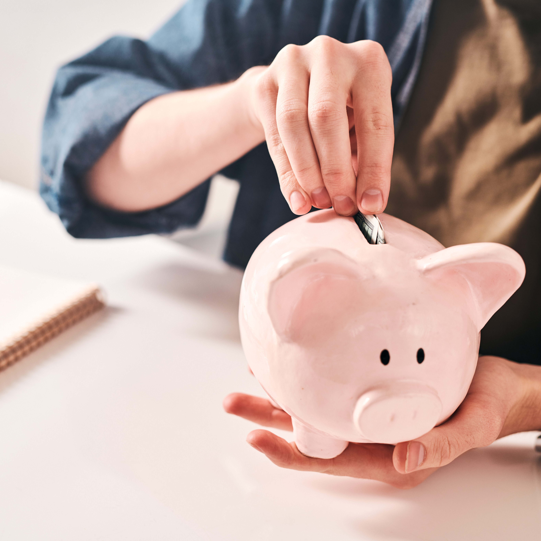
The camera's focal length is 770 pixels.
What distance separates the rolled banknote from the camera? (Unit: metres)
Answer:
I'd say 0.434 metres.
